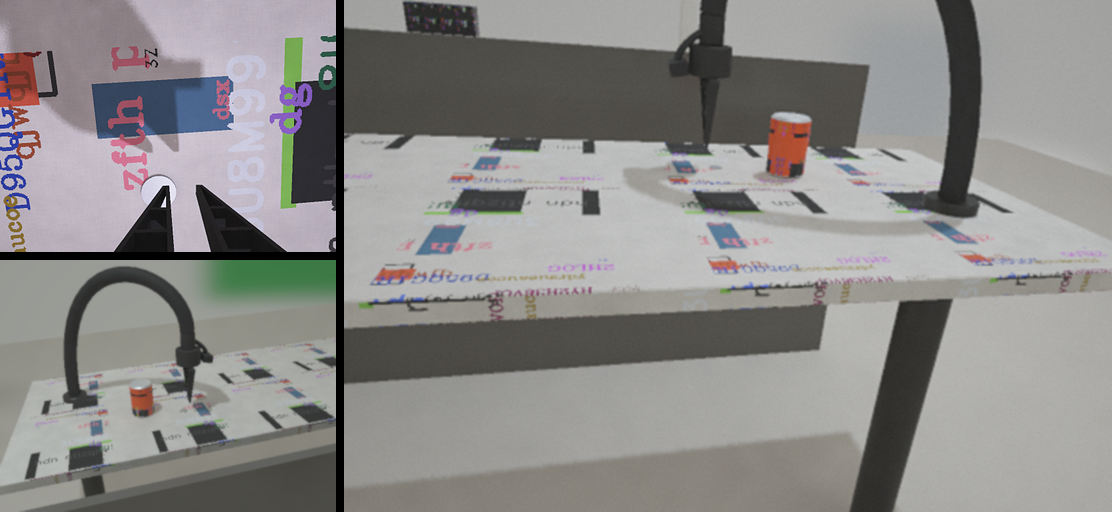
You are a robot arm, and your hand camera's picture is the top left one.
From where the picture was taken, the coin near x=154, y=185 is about 174 mm away.
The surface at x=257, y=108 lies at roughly 169 mm from the camera.
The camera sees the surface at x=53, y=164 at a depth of 169 mm.
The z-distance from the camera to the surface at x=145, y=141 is 169 mm.
